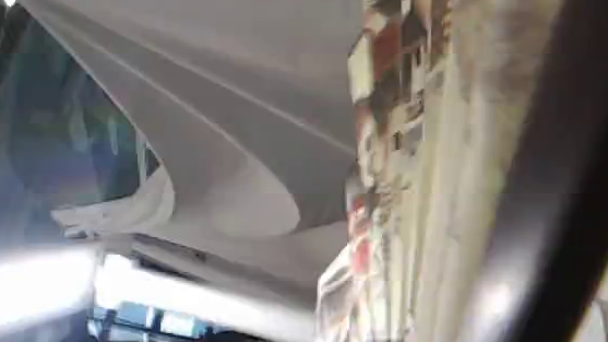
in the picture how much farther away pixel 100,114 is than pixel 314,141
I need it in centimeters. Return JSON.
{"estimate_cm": 452}
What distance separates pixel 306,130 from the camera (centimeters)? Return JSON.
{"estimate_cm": 229}
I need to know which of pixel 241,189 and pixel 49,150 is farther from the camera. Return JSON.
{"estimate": "pixel 49,150"}
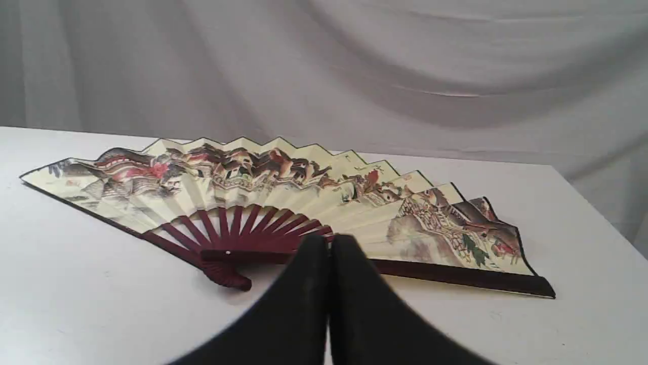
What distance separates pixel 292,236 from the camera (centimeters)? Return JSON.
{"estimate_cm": 46}
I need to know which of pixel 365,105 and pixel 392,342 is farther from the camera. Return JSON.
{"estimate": "pixel 365,105"}
